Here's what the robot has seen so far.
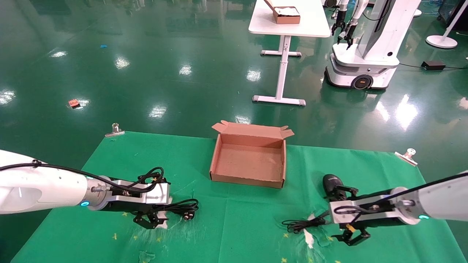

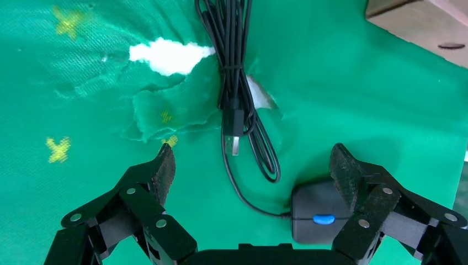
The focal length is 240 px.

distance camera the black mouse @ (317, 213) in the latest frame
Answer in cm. 18 centimeters.
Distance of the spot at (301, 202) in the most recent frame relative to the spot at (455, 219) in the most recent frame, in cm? 10 centimeters.
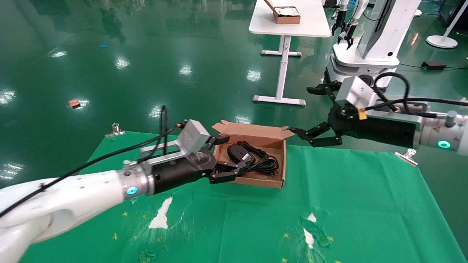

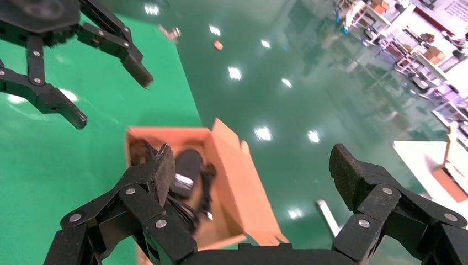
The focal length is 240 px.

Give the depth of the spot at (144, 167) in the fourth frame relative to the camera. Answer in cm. 12 centimeters.
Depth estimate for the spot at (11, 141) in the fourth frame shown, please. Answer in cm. 40 centimeters.
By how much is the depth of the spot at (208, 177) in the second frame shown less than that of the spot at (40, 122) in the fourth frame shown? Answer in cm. 27 centimeters.
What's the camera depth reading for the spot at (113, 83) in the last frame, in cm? 57 centimeters.
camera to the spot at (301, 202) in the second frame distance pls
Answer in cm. 18 centimeters.
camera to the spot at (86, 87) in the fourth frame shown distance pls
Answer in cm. 53 centimeters.
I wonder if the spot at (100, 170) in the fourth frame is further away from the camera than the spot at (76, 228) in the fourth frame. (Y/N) Y.
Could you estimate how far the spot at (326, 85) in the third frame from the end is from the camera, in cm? 19 centimeters.
